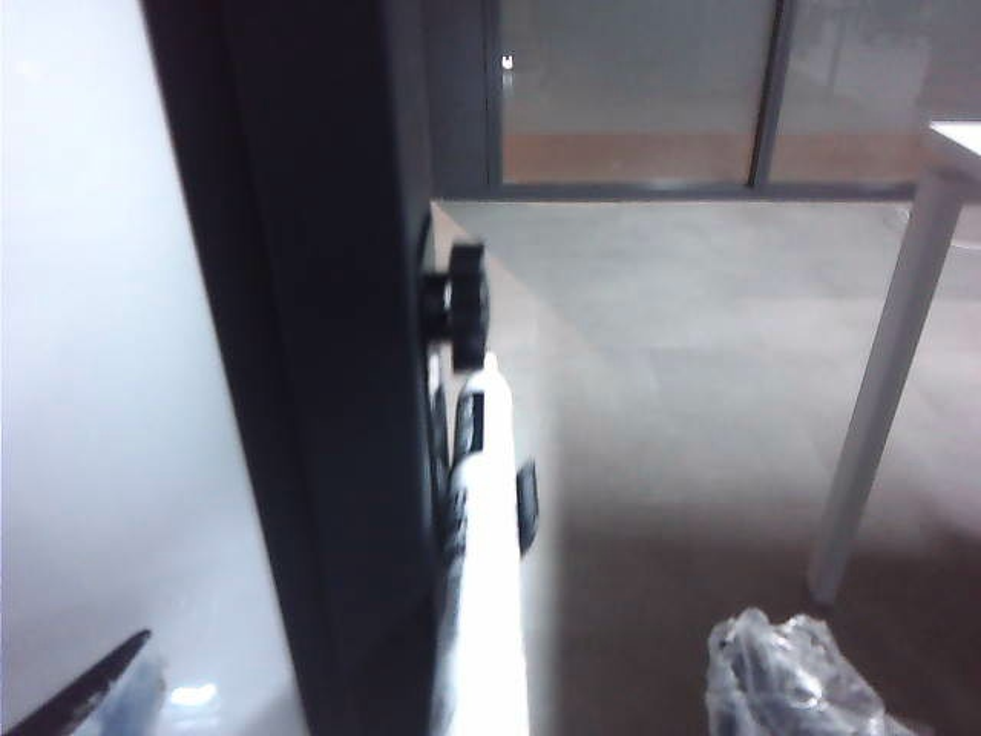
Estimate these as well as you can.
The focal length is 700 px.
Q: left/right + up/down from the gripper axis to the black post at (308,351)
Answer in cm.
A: Move the gripper 2.1 centimetres left and 2.7 centimetres up.
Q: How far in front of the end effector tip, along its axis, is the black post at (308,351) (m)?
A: 0.030 metres or so.
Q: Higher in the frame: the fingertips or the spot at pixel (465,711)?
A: The fingertips are higher in the frame.
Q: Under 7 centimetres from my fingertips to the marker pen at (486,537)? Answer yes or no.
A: yes
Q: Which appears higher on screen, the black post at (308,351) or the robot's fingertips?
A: The black post at (308,351) is higher in the image.
